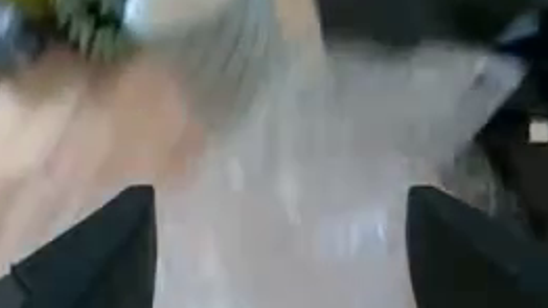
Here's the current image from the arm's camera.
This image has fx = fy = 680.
What distance is point (134,112) from the camera at?
About 49 cm from the camera.
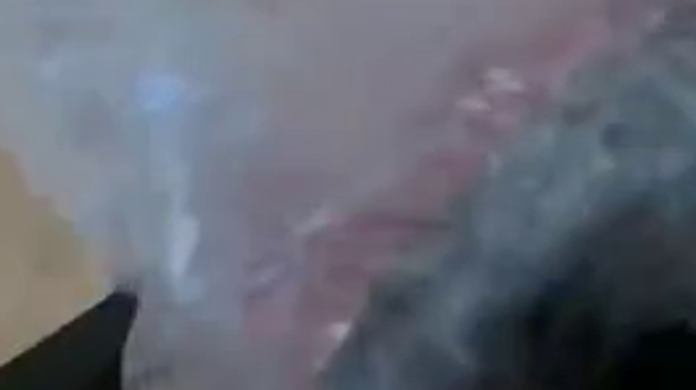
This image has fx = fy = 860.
What distance is point (27,364) from the camera at?
About 7 cm from the camera.
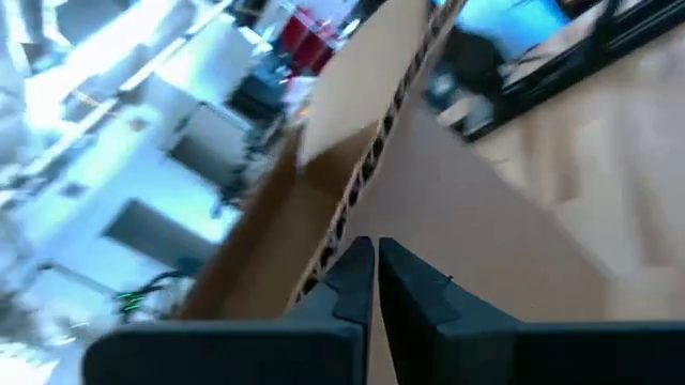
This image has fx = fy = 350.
What distance is point (48,288) from the camera at?
About 380 cm from the camera.
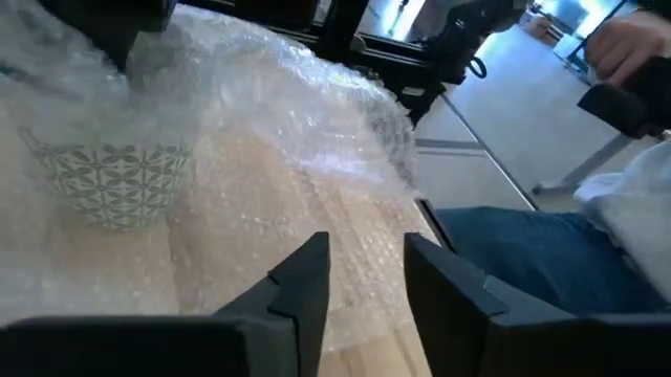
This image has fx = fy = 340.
What distance is point (42,283) from the camera at?
About 17 cm from the camera.
